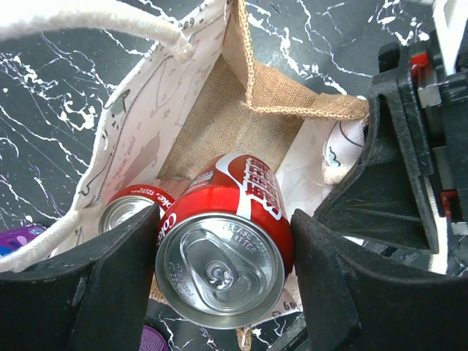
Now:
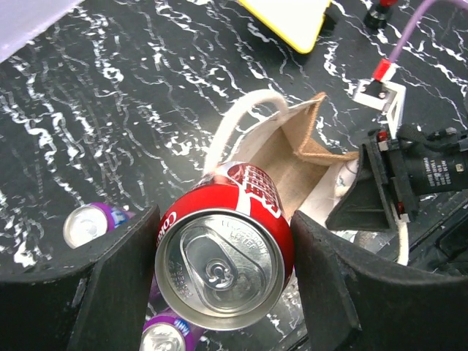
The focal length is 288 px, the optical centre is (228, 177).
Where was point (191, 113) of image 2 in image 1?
[85, 59]
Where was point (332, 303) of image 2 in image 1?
on the gripper
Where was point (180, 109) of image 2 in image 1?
[65, 55]
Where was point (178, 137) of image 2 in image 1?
[73, 101]
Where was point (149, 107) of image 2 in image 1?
[17, 59]
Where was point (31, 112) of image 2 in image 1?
out of view
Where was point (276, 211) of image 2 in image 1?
moved
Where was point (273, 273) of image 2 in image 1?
moved
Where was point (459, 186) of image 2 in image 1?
out of view
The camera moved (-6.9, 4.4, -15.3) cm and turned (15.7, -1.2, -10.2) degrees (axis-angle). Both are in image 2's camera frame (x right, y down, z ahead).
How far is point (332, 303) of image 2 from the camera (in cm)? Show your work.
Match in image 1: it moves with the camera, so can't triangulate
Depth ~ 8.2 cm
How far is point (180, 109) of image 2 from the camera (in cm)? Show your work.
Match in image 1: (65, 55)
Lens distortion: small
With the camera's turn undone = (65, 55) rotated by (-15.7, 1.2, 10.2) degrees = (101, 117)
Parallax in x = 101 - 180 = -79 px
Pixels from centre = 101 - 228 = -127 px
Depth = (focal length * move right - pixels from centre * move ahead) / parallax = (288 * (-6.9) - (-127) * (-15.3)) / (-79) = (-1987.2 - 1943.1) / (-79) = -3930.3 / (-79) = 49.8 cm
